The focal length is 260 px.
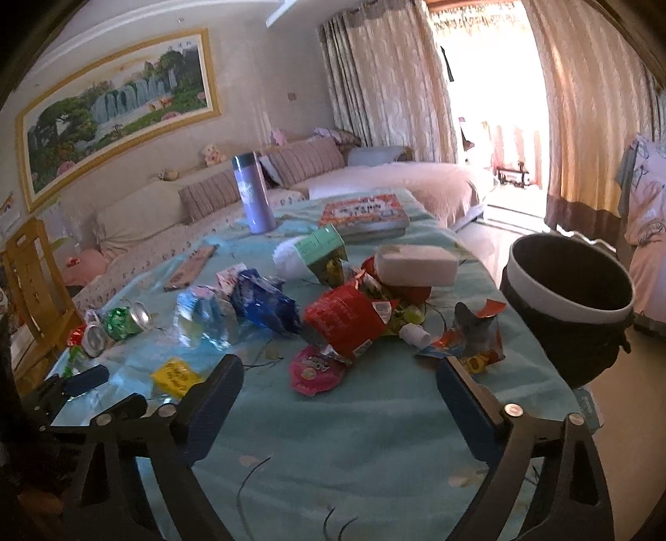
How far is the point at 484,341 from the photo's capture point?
0.15 m

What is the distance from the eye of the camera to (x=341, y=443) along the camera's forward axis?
140 mm

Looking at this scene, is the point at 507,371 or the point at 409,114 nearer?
the point at 507,371

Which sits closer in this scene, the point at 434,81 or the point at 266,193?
the point at 266,193

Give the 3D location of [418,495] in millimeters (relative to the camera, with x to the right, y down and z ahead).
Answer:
(46, 119, 103)

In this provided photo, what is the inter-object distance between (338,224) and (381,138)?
208.6 cm

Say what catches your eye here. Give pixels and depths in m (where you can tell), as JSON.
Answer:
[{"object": "dark trash bin", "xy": [570, 300]}, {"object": "flat pink wrapper", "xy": [314, 373], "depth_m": 0.187}, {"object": "red snack bag", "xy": [346, 321], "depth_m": 0.184}, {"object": "wooden chair", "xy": [29, 287]}, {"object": "book", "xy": [362, 212], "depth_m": 0.421}]

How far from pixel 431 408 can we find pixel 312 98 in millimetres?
2781

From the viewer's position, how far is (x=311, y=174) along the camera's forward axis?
184.0 cm

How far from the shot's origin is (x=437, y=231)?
35.0 centimetres

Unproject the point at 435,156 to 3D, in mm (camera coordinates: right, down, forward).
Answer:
(758, -996, 1709)

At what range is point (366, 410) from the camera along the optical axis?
156mm

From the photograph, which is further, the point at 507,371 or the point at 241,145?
the point at 241,145

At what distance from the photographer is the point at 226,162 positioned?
1.73 metres

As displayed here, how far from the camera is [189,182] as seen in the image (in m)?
1.58

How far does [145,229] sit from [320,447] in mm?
1943

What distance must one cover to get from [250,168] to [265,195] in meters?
0.07

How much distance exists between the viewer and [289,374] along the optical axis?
0.19 meters
